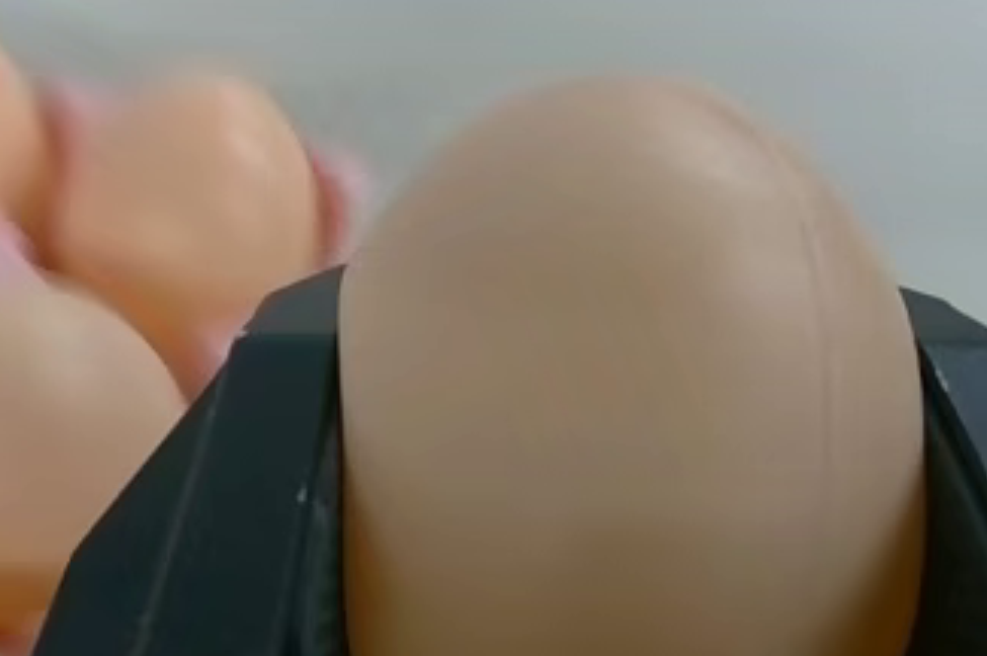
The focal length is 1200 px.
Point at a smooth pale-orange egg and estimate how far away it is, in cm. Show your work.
Location: (633, 365)
Edges: (347, 463), (921, 463)
Size in pixels = 921 − 347 = 574 px
Real size ≈ 3.3 cm
Distance from the camera = focal length × real size ÷ size in pixels = 1200 × 3.3 ÷ 574 = 6.9 cm
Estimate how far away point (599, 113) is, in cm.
7.8
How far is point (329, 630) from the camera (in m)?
0.066
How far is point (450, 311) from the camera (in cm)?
7.0
